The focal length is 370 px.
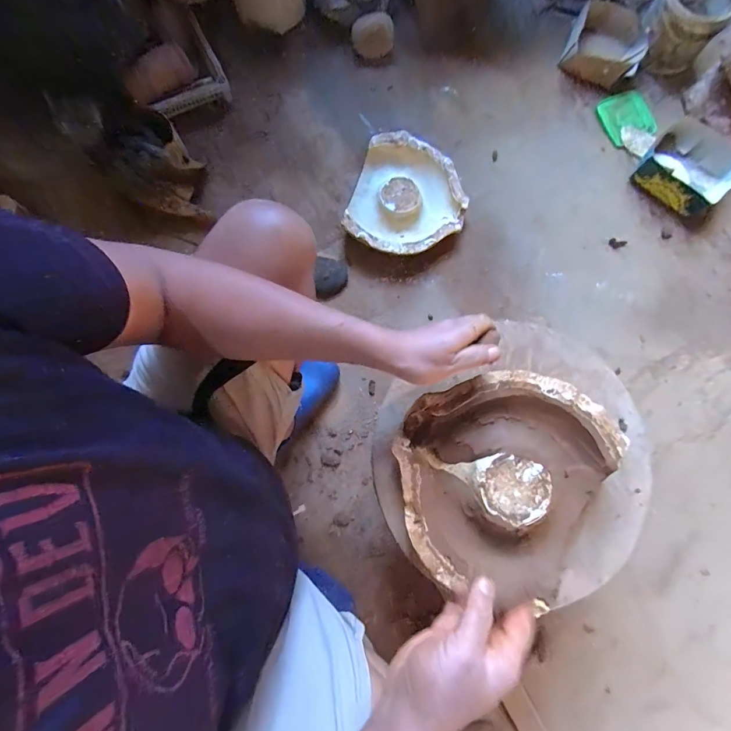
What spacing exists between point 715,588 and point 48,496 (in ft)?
3.823

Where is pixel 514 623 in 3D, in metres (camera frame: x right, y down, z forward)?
(0.131, 0.227, 0.329)

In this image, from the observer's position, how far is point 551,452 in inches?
19.17

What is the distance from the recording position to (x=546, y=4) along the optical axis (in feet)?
3.322

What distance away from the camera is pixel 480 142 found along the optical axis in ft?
3.209

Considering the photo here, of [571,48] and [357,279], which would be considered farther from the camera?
[571,48]

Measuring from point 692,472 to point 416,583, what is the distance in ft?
2.190

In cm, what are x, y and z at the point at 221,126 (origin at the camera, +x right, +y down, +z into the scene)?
(-38.2, -63.5, 99.3)

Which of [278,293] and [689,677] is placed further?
[689,677]

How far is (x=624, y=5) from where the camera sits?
987 millimetres

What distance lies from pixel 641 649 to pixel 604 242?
2.958ft

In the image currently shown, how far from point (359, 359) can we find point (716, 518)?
3.136 ft

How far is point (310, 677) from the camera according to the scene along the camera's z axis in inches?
15.52

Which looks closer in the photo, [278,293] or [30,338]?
[30,338]

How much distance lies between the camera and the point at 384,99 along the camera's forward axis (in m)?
0.997

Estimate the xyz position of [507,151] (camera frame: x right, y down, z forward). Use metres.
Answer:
(0.365, -0.552, 0.958)

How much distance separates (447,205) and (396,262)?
6.97 inches

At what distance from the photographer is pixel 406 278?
89.2cm

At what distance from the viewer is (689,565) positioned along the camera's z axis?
0.803 m

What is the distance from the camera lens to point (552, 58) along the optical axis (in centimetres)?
98.6

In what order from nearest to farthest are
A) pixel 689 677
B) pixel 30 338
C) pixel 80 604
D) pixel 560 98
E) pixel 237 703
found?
pixel 80 604
pixel 30 338
pixel 237 703
pixel 689 677
pixel 560 98

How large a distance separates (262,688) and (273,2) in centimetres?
147.1

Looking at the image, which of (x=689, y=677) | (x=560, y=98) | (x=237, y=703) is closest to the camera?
(x=237, y=703)
